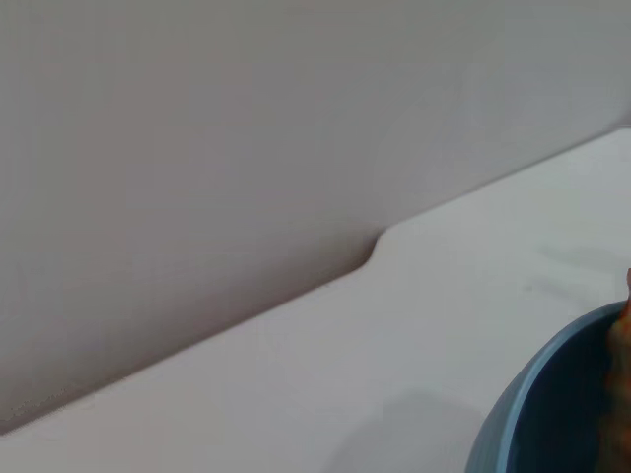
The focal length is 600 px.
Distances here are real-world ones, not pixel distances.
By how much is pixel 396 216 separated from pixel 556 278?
0.411ft

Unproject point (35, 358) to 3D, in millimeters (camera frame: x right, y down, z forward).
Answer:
(-139, 61, 309)

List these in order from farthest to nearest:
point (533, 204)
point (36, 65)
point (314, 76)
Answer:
1. point (533, 204)
2. point (314, 76)
3. point (36, 65)

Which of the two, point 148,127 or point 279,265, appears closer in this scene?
point 148,127

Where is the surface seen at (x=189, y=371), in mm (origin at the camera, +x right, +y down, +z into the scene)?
(-68, 76, 344)

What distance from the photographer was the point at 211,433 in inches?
12.44

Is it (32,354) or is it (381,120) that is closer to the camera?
(32,354)

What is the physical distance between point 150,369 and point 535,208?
34.4 centimetres

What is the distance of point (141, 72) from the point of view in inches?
10.05

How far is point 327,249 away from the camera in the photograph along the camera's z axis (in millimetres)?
417

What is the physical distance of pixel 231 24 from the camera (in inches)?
10.57

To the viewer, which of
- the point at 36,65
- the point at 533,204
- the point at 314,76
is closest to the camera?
the point at 36,65

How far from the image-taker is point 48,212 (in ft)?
0.874

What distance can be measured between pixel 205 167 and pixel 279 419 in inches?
5.56

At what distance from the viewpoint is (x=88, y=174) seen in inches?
10.53

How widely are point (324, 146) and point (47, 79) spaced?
164mm

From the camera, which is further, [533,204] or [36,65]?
[533,204]

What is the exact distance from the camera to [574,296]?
433 millimetres

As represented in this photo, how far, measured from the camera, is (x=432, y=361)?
371 millimetres

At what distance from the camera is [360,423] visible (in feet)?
1.088

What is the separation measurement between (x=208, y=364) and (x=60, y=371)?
79mm

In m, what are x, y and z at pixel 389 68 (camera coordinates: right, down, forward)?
(0.047, -0.099, 0.350)

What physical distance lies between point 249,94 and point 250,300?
148mm
